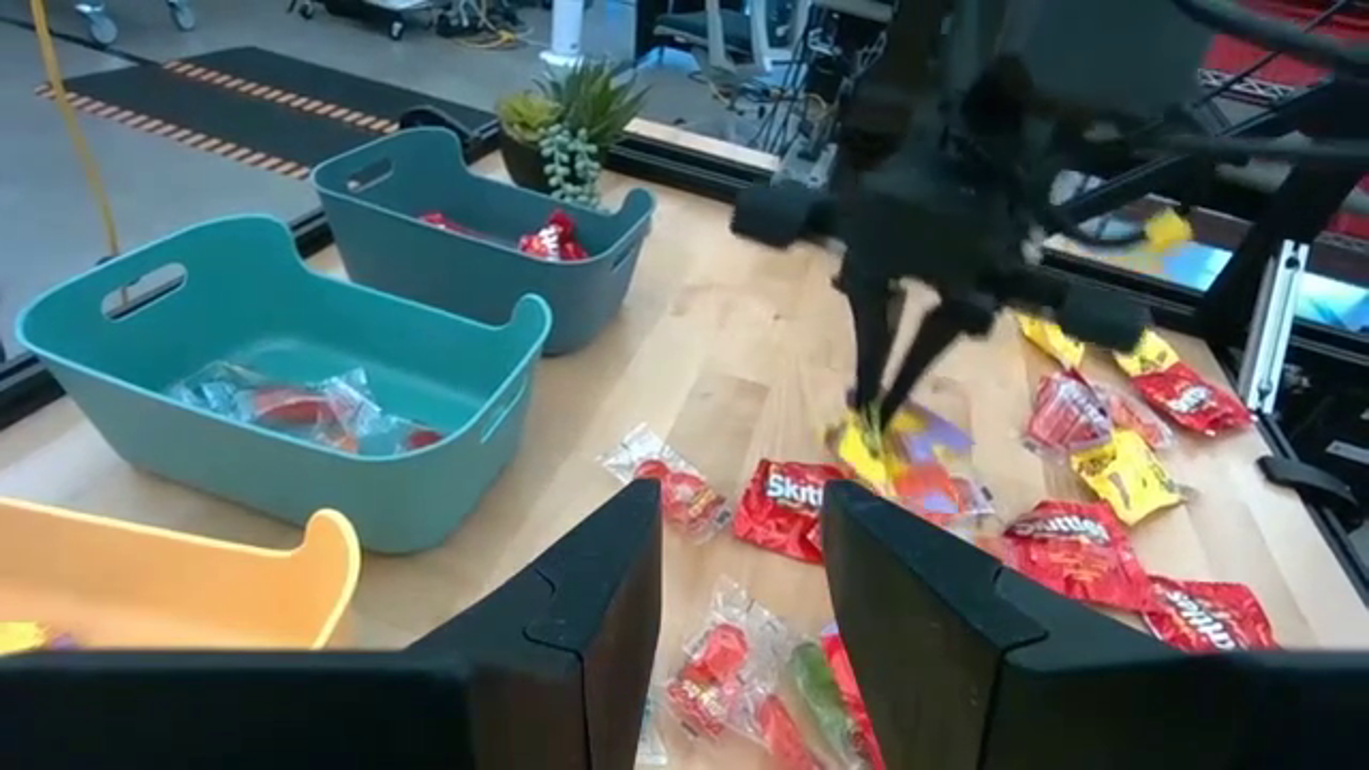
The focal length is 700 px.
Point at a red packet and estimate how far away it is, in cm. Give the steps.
Position in the image: (1205, 619)
Edge pixels: (1152, 611), (1269, 622)
Apparent size = √((1269 − 1152)² + (622 − 611)²) = 118 px
Real size ≈ 6.1 cm
Distance from the camera = focal length × real size / apparent size = 700 × 6.1 / 118 = 36.2 cm
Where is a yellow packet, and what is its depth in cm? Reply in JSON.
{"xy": [1119, 469], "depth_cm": 44.2}
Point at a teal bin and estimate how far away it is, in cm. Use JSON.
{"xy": [249, 311], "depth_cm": 39.6}
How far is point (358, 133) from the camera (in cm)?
281.3
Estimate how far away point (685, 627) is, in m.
0.317
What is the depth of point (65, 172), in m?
2.211
